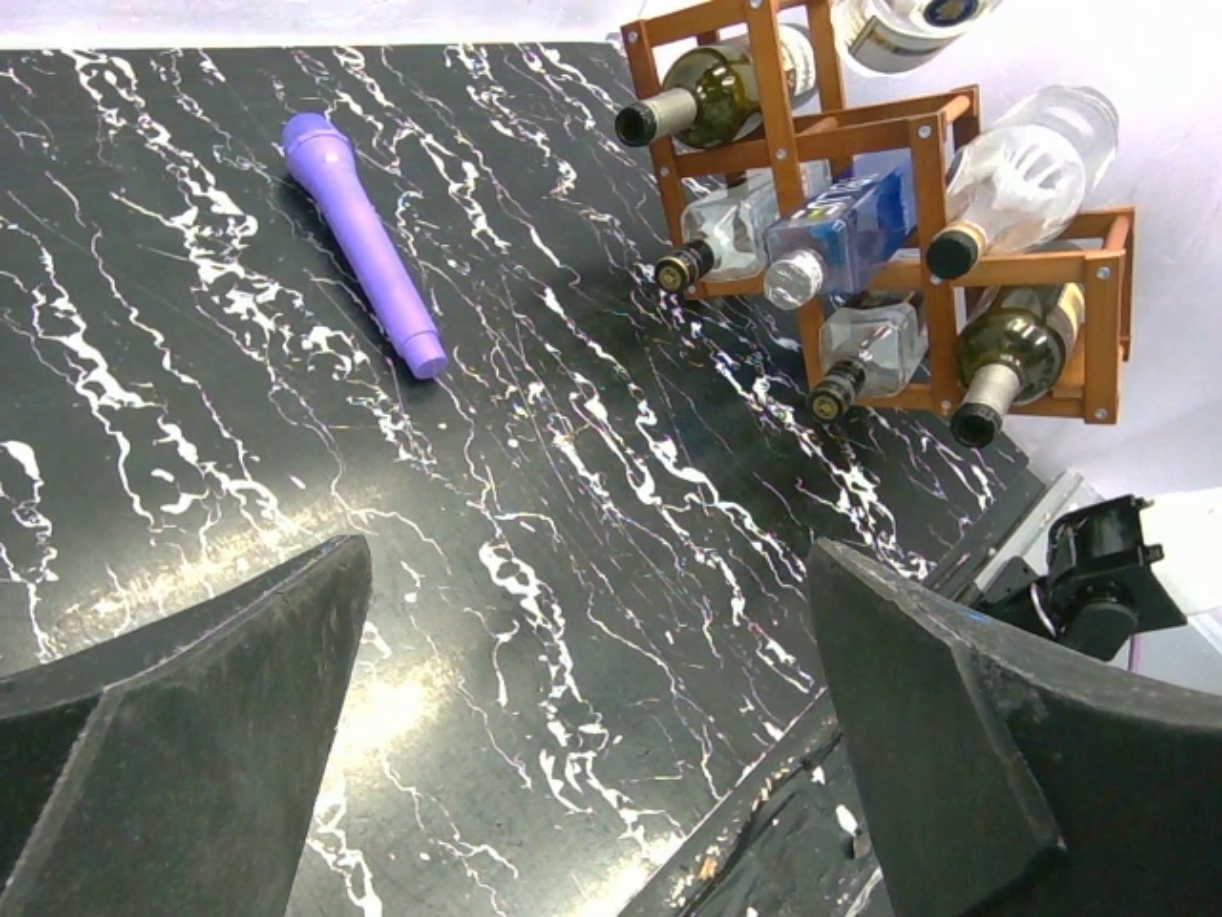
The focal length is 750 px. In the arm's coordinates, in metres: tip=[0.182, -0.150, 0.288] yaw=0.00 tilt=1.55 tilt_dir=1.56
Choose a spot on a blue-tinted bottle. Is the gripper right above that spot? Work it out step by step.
Blue-tinted bottle: at (825, 249)
Going straight down, the gripper lands at: (361, 836)
Gap right in the picture: about 0.209 m
Gap up in the picture: about 0.345 m
Picture right, in the arm's axes = (cos(yaw), sin(yaw)) = (cos(0.00), sin(0.00)) = (1.000, 0.000)
Picture up, in the arm's axes = (-sin(yaw), cos(yaw)) = (0.000, 1.000)
Move = gap right * picture right + gap up * picture up = 0.209 * (1.000, 0.000) + 0.345 * (0.000, 1.000) = (0.209, 0.345) m
Goal = tip + move = (0.182, -0.150) + (0.209, 0.345) = (0.391, 0.195) m
Length of the move = sqrt(0.209^2 + 0.345^2) = 0.403 m
Lined up (within 0.02 m)? 0.403 >= 0.02, so no
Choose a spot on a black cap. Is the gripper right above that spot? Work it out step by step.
Black cap: at (951, 256)
Going straight down, the gripper lands at: (361, 836)
Gap right in the picture: about 0.256 m
Gap up in the picture: about 0.303 m
Picture right, in the arm's axes = (cos(yaw), sin(yaw)) = (cos(0.00), sin(0.00)) = (1.000, 0.000)
Picture up, in the arm's axes = (-sin(yaw), cos(yaw)) = (0.000, 1.000)
Move = gap right * picture right + gap up * picture up = 0.256 * (1.000, 0.000) + 0.303 * (0.000, 1.000) = (0.256, 0.303) m
Goal = tip + move = (0.182, -0.150) + (0.256, 0.303) = (0.438, 0.153) m
Length of the move = sqrt(0.256^2 + 0.303^2) = 0.397 m
Lined up (within 0.02 m)? 0.397 >= 0.02, so no
